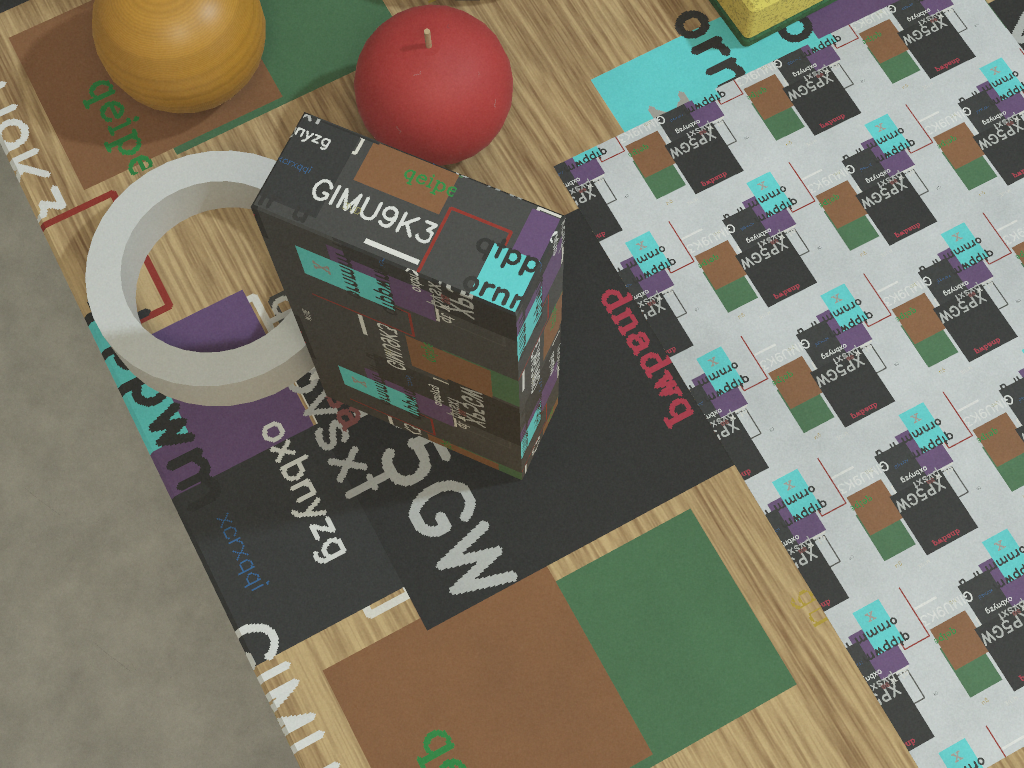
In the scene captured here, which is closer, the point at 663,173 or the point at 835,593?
the point at 835,593

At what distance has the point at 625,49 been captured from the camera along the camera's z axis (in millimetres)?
658

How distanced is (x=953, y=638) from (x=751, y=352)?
13.7 centimetres

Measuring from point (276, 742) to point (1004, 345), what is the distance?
105.1 centimetres

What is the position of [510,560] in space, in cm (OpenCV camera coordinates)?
(-0.1, 6.9, 58.0)

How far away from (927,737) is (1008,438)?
0.125 m

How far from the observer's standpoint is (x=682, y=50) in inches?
25.90

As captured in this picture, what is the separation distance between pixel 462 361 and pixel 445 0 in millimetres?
245

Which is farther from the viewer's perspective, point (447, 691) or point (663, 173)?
point (663, 173)

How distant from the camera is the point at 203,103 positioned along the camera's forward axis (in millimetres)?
621

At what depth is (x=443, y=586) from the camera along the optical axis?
0.577m

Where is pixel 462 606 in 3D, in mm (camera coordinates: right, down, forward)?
(-19, 86, 574)

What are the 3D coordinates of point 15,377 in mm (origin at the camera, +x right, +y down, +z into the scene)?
(-544, -7, 1624)

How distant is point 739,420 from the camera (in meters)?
0.598

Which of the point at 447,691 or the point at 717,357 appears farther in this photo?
the point at 717,357

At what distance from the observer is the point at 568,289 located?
2.032ft

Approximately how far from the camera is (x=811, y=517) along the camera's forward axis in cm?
58.4

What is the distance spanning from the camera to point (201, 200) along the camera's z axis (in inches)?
24.62

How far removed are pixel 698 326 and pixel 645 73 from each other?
4.80 inches

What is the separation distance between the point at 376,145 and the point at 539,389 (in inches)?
4.89

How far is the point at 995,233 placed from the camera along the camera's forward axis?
0.625 m
